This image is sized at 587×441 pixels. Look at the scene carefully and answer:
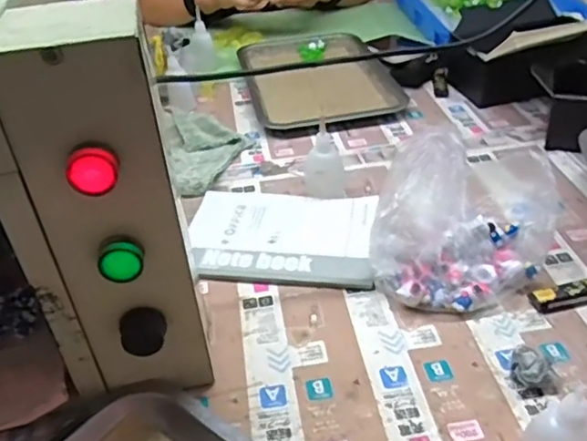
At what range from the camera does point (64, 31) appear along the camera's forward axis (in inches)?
12.35

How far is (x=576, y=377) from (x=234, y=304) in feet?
0.935

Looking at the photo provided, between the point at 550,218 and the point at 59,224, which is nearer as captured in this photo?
the point at 59,224

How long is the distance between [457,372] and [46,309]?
0.306 metres

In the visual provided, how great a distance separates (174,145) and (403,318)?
0.381m

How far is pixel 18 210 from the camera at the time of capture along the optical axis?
1.145ft

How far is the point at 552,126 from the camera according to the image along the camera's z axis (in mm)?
674

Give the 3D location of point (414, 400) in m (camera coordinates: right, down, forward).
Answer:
(0.091, 0.135, 0.445)

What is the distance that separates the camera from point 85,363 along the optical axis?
429 millimetres

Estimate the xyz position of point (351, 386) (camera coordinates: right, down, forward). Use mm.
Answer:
(45, 128, 458)

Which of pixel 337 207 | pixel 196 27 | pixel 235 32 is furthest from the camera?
pixel 235 32

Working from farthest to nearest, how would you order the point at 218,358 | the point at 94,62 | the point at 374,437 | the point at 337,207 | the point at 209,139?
1. the point at 209,139
2. the point at 337,207
3. the point at 218,358
4. the point at 374,437
5. the point at 94,62

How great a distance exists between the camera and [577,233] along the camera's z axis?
22.69 inches

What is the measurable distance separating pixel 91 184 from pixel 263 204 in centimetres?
32.4

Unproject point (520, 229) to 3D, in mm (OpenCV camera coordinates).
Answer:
(208, 8, 544)

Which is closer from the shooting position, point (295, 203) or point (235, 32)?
point (295, 203)

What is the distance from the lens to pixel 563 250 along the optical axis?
56.2 cm

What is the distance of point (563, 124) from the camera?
0.665 m

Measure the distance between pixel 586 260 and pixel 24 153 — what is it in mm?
485

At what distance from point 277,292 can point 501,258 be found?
206mm

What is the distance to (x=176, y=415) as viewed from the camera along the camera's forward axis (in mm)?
423

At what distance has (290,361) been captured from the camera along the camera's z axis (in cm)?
48.2

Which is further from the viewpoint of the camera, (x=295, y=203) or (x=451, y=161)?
(x=295, y=203)
